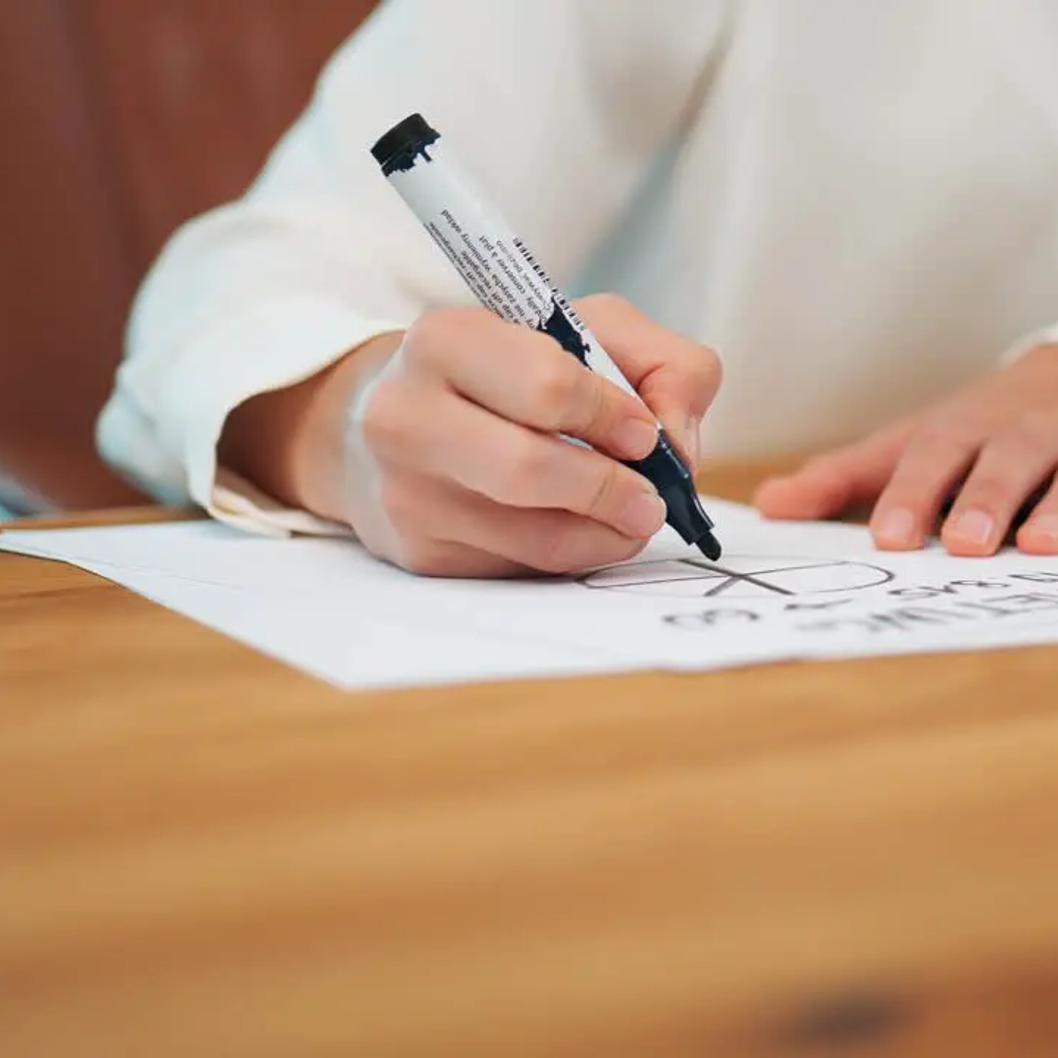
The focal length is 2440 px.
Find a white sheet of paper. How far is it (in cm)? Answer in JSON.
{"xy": [663, 595], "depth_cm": 56.8}
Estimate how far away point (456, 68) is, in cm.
85.0
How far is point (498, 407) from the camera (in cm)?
56.6
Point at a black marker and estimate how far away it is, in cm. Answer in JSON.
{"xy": [522, 293], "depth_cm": 59.1}
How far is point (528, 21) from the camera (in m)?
0.866
